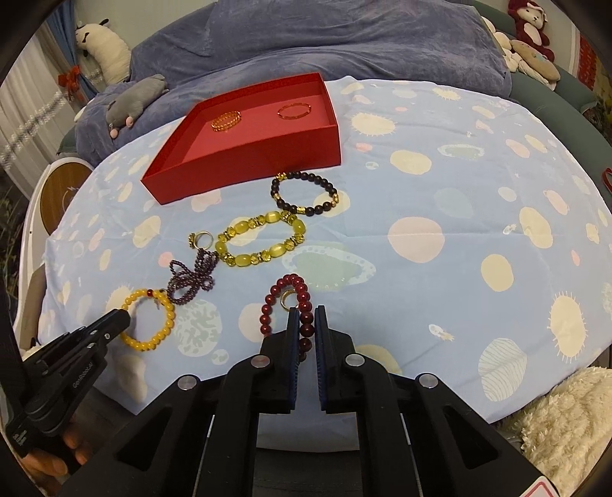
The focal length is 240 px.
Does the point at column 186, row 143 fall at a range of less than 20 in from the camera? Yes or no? Yes.
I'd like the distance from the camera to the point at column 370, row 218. 199 mm.
